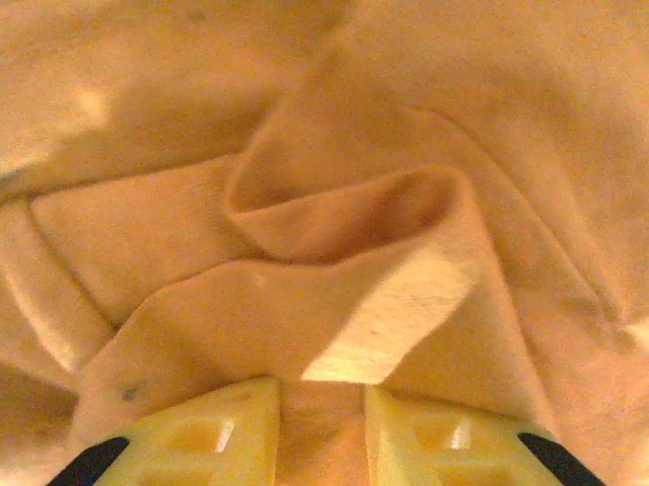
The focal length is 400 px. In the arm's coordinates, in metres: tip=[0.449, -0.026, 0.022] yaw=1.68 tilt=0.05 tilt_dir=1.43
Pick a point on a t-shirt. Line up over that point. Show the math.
T-shirt: at (355, 223)
Spot straight below the gripper: (322, 394)
Gap right in the picture ≈ 0.006 m
Gap up in the picture ≈ 0.044 m
Picture right, in the arm's axes = (cos(yaw), sin(yaw)) = (cos(1.68), sin(1.68)) = (-0.109, 0.994)
Picture up, in the arm's axes = (-sin(yaw), cos(yaw)) = (-0.994, -0.109)
Move = gap right * picture right + gap up * picture up = 0.006 * (-0.109, 0.994) + 0.044 * (-0.994, -0.109) = (-0.044, 0.001) m
Target = tip + move = (0.449, -0.026) + (-0.044, 0.001) = (0.405, -0.025) m
Length of the move = sqrt((-0.044)^2 + 0.001^2) = 0.044 m
Already lined up (within 0.02 m)? 0.044 >= 0.02, so no
